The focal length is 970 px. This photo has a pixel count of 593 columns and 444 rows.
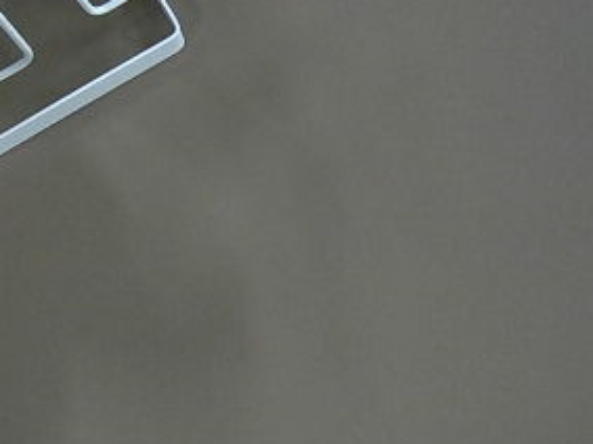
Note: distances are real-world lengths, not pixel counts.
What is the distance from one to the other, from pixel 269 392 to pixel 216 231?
0.218 ft

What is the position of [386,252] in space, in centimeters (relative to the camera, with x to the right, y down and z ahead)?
(3.5, 1.2, 38.3)

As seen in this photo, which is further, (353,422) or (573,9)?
(573,9)

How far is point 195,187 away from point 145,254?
33 millimetres

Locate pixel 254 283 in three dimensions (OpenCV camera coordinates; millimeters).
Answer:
(-16, 24, 382)

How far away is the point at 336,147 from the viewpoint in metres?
0.393

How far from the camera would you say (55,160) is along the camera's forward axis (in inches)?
15.53

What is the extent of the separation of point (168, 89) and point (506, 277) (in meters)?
0.155

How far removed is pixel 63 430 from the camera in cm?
37.2

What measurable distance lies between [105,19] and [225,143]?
7.3 cm

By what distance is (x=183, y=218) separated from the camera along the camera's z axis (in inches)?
15.28

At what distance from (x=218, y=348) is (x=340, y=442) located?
0.059 metres

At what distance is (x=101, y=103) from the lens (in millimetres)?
399

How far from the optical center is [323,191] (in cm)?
38.9

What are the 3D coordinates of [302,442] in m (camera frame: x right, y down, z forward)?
(0.002, 0.084, 0.370)

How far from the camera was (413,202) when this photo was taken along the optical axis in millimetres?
387

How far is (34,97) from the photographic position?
39.9cm

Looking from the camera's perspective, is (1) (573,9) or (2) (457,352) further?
(1) (573,9)

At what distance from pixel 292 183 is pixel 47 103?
106 millimetres

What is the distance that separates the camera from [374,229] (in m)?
0.385

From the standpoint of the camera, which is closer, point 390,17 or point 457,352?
point 457,352
